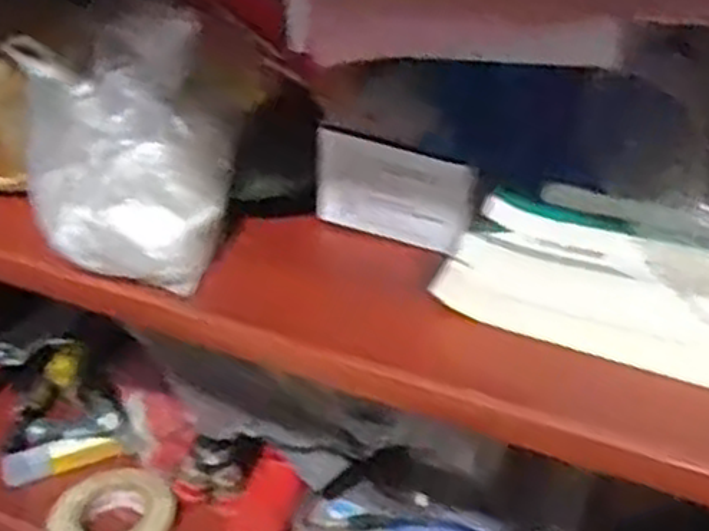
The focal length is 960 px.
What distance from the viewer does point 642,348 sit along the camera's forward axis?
1.470 feet

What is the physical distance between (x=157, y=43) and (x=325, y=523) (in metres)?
0.336

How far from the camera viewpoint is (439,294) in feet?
1.561

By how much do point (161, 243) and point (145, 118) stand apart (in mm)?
66

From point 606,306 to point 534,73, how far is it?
0.393 feet

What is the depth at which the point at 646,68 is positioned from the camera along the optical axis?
449 millimetres

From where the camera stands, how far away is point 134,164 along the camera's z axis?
517 millimetres

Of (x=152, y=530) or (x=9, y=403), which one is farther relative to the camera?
(x=9, y=403)

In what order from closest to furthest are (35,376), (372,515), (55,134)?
(55,134) → (372,515) → (35,376)

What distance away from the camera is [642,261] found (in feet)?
1.442

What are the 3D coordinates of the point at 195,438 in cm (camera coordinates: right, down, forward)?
(-10.9, 11.8, 67.9)

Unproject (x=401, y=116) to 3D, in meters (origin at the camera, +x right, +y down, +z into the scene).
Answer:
(0.026, -0.083, 0.530)

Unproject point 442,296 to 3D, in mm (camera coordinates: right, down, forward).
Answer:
(44, 15, 476)

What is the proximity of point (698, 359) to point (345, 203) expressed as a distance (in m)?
0.201

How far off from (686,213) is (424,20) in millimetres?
163

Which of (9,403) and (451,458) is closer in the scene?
(451,458)

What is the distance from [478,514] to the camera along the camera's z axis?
0.651 m

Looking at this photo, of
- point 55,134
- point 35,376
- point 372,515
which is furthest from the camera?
point 35,376

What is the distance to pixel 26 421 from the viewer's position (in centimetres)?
76.9

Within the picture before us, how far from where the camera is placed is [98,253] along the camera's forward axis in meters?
0.498

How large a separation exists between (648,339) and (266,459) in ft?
1.037

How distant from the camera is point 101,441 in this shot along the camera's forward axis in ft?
2.386

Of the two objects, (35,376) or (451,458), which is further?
(35,376)
